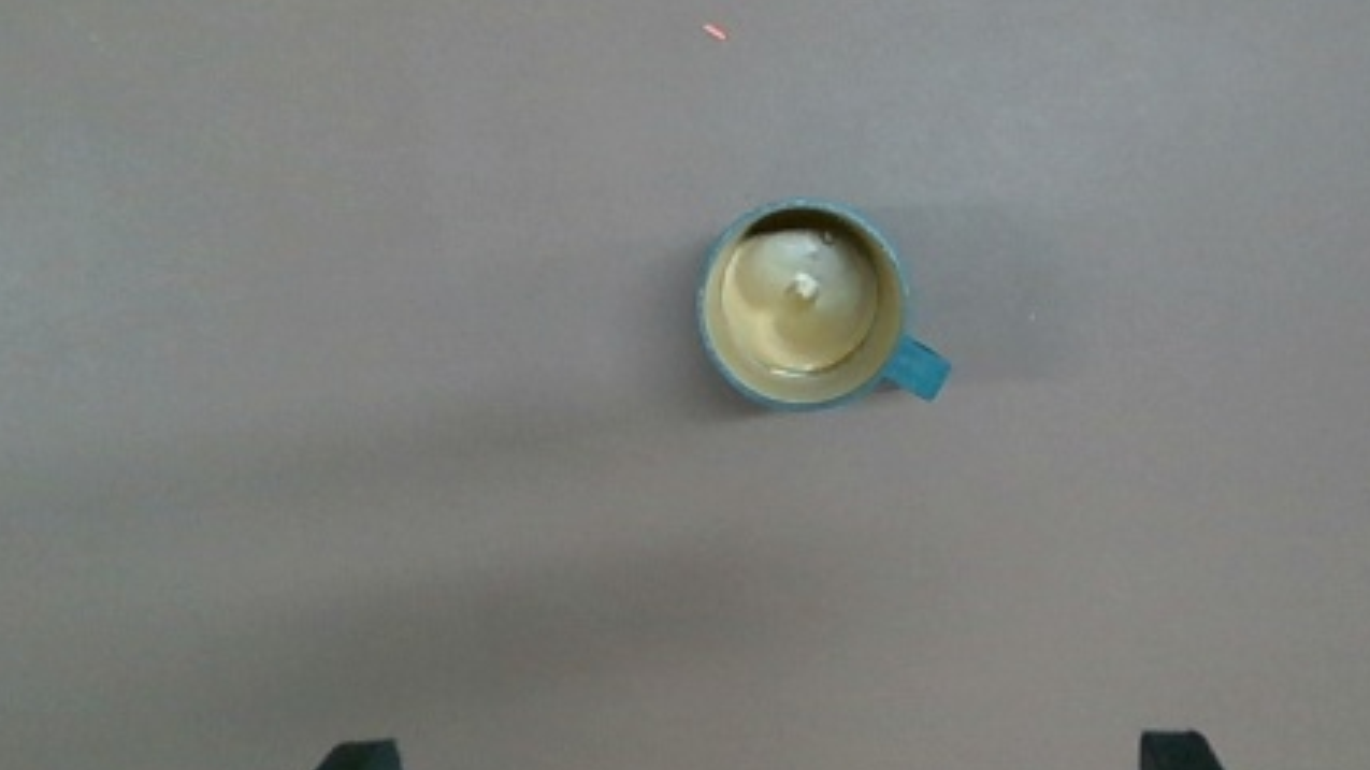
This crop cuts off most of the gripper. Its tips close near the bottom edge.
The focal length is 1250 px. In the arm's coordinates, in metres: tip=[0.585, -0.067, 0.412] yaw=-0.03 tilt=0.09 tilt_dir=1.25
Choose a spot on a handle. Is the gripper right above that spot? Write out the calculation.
Handle: at (917, 365)
Where the gripper would land: (801, 410)
Gap right in the picture ≈ 0.052 m
Gap up in the picture ≈ 0.019 m
Picture right, in the arm's axes = (cos(yaw), sin(yaw)) = (cos(-0.03), sin(-0.03)) = (1.000, -0.030)
Picture up, in the arm's axes = (-sin(yaw), cos(yaw)) = (0.030, 1.000)
Move = gap right * picture right + gap up * picture up = 0.052 * (1.000, -0.030) + 0.019 * (0.030, 1.000) = (0.053, 0.017) m
Target = tip + move = (0.585, -0.067) + (0.053, 0.017) = (0.638, -0.050) m
Length of the move = sqrt(0.053^2 + 0.017^2) = 0.056 m
Lined up (within 0.02 m)? 0.056 >= 0.02, so no
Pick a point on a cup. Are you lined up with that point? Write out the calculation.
Cup: at (801, 298)
Where the gripper would land: (801, 410)
Gap right in the picture ≈ 0.000 m
Gap up in the picture ≈ 0.050 m
Picture right, in the arm's axes = (cos(yaw), sin(yaw)) = (cos(-0.03), sin(-0.03)) = (1.000, -0.030)
Picture up, in the arm's axes = (-sin(yaw), cos(yaw)) = (0.030, 1.000)
Move = gap right * picture right + gap up * picture up = 0.000 * (1.000, -0.030) + 0.050 * (0.030, 1.000) = (0.002, 0.050) m
Target = tip + move = (0.585, -0.067) + (0.002, 0.050) = (0.587, -0.017) m
Length of the move = sqrt(0.002^2 + 0.050^2) = 0.050 m
Lined up (within 0.02 m)? 0.050 >= 0.02, so no
